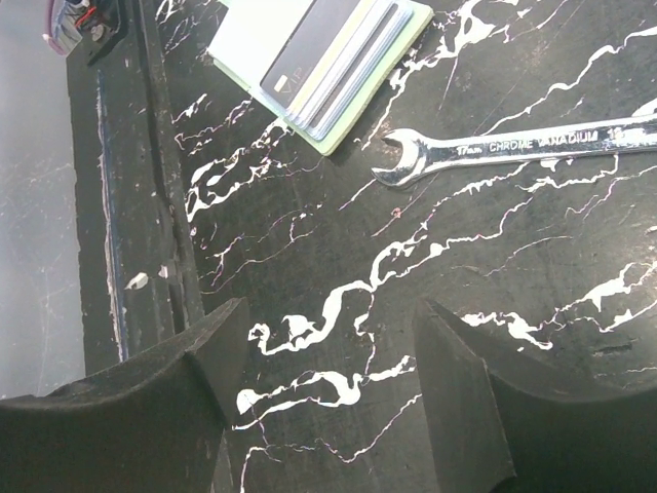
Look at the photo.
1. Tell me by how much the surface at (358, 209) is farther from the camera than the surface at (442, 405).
Seen from the camera, the surface at (358, 209) lies further off than the surface at (442, 405) by about 163 mm.
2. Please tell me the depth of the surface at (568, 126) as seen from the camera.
The surface at (568, 126) has a depth from the camera of 203 mm.
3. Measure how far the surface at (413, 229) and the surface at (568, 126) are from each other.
The distance of the surface at (413, 229) from the surface at (568, 126) is about 88 mm.
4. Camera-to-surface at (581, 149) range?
The surface at (581, 149) has a depth from the camera of 199 mm.
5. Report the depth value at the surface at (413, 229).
Looking through the camera, the surface at (413, 229) is about 241 mm away.
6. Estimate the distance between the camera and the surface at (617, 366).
The estimated depth of the surface at (617, 366) from the camera is 178 mm.
